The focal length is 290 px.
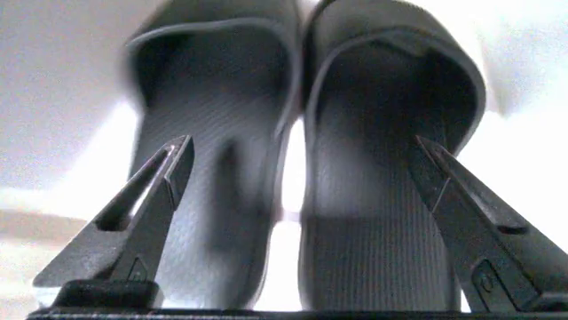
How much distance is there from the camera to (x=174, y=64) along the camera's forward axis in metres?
0.21

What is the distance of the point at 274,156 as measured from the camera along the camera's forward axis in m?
0.20

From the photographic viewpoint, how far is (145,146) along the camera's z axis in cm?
18.9

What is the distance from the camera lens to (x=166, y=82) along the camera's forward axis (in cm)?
20.7

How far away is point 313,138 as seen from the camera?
0.20m

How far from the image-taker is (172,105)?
20.2cm

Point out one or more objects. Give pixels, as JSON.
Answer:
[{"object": "dark slippers", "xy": [382, 204]}]

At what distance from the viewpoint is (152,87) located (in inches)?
8.14
